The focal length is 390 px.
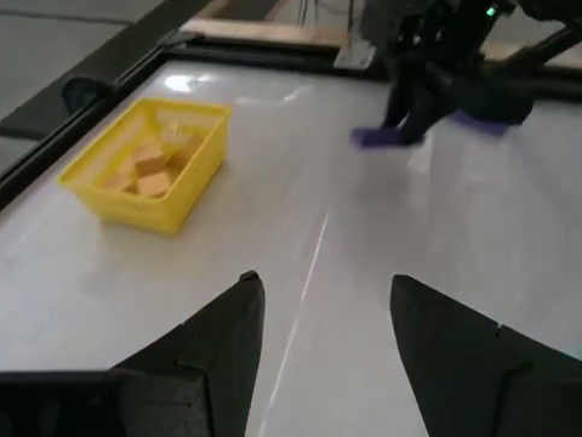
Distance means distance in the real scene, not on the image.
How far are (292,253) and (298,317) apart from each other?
6.6 centimetres

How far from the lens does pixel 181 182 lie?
0.36m

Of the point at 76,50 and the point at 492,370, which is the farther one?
the point at 76,50

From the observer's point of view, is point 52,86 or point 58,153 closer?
point 58,153

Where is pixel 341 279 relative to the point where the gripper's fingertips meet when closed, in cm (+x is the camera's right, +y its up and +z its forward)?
(3.3, -3.3, 22.9)

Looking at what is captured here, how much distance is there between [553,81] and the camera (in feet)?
1.75

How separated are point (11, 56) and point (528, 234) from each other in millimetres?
3426

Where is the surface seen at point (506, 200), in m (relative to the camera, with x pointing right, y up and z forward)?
(0.220, 0.018, 0.398)

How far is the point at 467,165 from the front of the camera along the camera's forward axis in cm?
43.8

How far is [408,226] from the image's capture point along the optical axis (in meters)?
0.38

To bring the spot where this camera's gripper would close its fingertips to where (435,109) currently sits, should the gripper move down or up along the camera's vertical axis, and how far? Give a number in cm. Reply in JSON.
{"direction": "up", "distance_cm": 11.2}

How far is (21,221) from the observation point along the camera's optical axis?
1.319ft

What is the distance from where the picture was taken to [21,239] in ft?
1.26

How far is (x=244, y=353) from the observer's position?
0.08 m

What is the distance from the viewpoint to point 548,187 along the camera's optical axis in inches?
16.07

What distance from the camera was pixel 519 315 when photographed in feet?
1.01

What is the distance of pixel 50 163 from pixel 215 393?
0.50 meters

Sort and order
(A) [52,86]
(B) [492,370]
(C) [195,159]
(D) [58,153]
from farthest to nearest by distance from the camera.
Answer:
(A) [52,86], (D) [58,153], (C) [195,159], (B) [492,370]

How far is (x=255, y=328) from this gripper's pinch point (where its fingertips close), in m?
0.03

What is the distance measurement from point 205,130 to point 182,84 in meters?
0.19

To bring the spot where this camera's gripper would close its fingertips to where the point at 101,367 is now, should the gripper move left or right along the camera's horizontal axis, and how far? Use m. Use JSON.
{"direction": "left", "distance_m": 0.153}

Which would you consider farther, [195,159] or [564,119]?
[564,119]

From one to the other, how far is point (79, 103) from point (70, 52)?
2720 mm

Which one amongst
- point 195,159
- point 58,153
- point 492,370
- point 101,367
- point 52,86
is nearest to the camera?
point 492,370

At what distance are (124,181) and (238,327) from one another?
0.36m

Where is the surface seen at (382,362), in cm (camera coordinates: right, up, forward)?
(6.7, -10.6, 28.7)

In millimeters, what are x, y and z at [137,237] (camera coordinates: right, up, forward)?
(-149, -18, 381)
